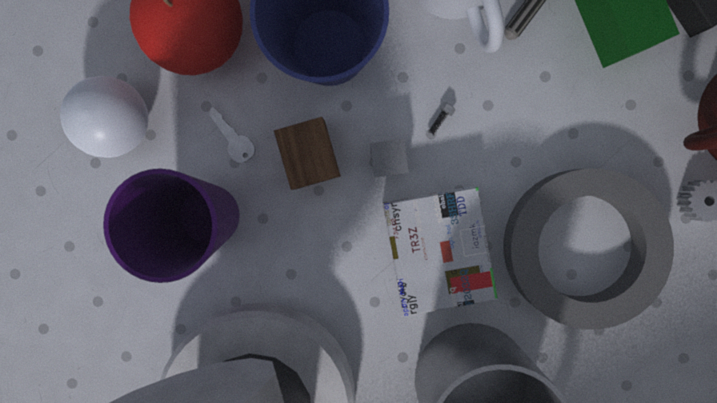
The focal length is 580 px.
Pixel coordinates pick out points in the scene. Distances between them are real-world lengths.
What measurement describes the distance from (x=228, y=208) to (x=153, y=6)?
13.6cm

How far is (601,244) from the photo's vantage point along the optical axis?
0.43 metres

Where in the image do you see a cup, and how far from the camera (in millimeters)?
[319, 36], 429 millimeters

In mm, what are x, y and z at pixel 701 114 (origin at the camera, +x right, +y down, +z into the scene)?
(250, -63, 426)

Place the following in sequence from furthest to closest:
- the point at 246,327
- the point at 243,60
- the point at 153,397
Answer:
the point at 243,60 → the point at 246,327 → the point at 153,397

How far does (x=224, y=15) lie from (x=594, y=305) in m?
0.32

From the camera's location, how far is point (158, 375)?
1.458ft

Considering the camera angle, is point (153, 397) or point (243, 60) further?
point (243, 60)

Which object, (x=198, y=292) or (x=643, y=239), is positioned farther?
(x=198, y=292)

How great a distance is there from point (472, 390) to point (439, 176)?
0.533 ft

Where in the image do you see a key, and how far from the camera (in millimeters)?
[234,139], 434 millimeters

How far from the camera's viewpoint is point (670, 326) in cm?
43.7

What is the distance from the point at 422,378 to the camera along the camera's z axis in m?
0.40

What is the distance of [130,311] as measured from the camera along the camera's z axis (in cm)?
44.3

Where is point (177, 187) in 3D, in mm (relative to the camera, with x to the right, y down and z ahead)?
(-124, -10, 398)

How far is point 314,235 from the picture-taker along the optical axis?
1.439 feet

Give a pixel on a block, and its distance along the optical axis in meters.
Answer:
(306, 153), 0.407 meters

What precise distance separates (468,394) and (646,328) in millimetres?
142

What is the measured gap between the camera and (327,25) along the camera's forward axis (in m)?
0.43

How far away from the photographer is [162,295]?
44.2cm
